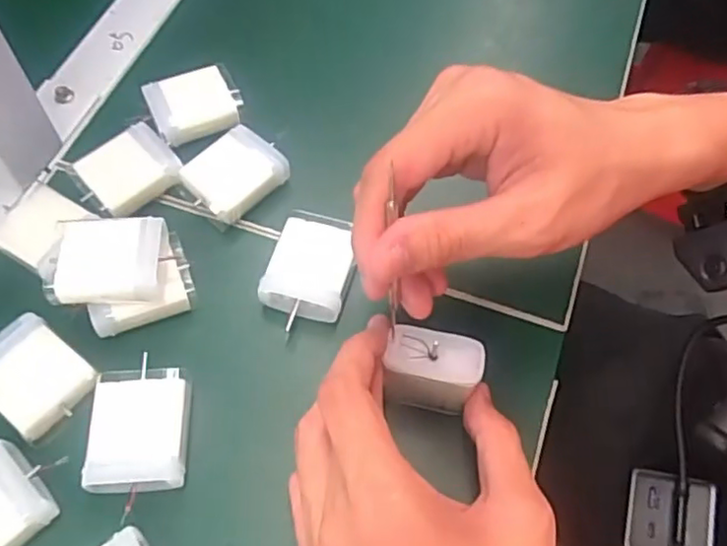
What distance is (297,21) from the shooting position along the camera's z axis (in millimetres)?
508

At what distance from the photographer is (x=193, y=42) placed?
44.9 cm

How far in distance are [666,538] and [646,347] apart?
16.0 centimetres

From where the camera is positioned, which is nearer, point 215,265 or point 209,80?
point 215,265

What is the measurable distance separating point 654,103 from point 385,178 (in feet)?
0.416

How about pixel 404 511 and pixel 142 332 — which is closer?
pixel 404 511

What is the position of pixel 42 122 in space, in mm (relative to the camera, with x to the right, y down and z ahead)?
(-179, -84, 368)

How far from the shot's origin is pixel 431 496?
8.92 inches

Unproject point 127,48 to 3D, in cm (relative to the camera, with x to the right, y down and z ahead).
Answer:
(-15.3, -14.6, 42.9)

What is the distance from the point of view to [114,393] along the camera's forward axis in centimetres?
29.8

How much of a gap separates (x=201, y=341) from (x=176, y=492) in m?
0.073

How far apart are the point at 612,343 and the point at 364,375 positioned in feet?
1.025

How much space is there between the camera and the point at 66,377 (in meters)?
0.302

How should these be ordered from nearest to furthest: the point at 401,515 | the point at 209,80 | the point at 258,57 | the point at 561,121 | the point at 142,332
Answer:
the point at 401,515, the point at 561,121, the point at 142,332, the point at 209,80, the point at 258,57

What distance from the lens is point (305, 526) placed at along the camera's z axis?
0.842 feet

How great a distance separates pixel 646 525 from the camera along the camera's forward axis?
1.219ft

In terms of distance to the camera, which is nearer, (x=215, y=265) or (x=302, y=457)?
(x=302, y=457)

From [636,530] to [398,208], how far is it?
25.7 cm

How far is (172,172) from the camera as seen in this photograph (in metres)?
0.362

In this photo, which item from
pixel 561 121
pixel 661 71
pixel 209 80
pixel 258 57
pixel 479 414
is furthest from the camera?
pixel 661 71

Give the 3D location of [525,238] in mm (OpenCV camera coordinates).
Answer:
(60, -13, 243)

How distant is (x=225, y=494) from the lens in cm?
29.3

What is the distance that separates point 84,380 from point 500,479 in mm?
189
